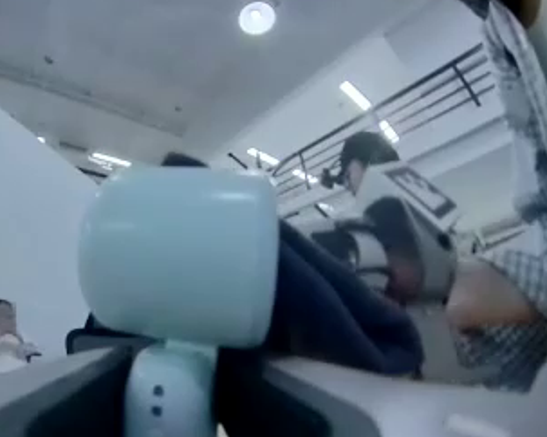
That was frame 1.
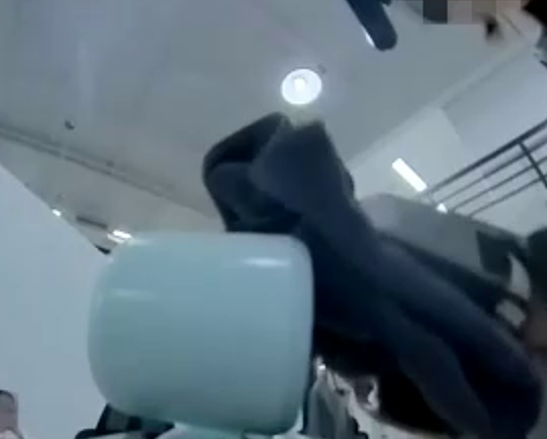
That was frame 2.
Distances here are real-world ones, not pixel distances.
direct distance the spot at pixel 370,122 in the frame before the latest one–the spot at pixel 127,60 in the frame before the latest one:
13.4 ft
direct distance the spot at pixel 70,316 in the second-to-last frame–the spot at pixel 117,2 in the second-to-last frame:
14.6 ft
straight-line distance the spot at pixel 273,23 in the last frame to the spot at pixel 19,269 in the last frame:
13.3 ft
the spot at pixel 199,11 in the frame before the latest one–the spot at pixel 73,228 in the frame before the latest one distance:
12.3 ft
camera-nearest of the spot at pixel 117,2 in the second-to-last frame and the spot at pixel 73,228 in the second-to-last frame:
The spot at pixel 73,228 in the second-to-last frame
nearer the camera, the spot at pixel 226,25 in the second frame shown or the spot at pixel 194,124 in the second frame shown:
The spot at pixel 226,25 in the second frame shown
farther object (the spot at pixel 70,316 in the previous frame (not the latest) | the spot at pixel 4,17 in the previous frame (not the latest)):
The spot at pixel 4,17 in the previous frame (not the latest)
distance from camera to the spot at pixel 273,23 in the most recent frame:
12.5 ft
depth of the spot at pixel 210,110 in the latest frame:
15.5 ft
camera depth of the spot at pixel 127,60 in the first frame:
12.8 ft
